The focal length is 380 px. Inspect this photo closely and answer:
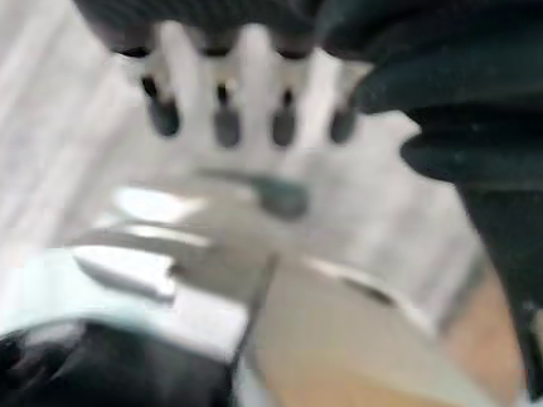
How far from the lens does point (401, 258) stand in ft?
2.053

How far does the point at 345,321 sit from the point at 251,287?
0.163 feet

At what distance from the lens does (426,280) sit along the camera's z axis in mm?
641

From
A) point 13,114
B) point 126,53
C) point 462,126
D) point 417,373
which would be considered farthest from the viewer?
point 13,114

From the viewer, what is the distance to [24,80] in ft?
1.614

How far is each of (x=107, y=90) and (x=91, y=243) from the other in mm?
377

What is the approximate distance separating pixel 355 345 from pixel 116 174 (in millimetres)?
442

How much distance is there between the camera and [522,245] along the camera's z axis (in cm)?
6.4

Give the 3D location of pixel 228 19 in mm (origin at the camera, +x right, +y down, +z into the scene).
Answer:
(-10, -42, 90)

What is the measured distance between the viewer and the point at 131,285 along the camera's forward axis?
0.552ft

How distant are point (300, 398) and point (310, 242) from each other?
448 millimetres

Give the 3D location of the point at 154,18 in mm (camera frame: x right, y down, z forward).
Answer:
(-27, -43, 89)

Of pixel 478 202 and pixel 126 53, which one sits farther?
pixel 126 53

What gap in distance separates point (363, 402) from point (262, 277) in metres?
0.075

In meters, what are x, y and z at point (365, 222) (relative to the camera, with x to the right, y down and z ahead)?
(0.145, 0.030, 0.605)

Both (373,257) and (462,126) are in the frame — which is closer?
(462,126)

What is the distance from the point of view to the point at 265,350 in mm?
160

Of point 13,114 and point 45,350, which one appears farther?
point 13,114

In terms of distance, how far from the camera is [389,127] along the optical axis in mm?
592

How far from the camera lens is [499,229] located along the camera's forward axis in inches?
2.54

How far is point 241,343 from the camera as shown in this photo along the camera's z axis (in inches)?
6.30

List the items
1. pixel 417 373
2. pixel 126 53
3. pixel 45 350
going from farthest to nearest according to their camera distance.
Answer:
pixel 417 373 → pixel 45 350 → pixel 126 53

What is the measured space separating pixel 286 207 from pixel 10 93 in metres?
0.409
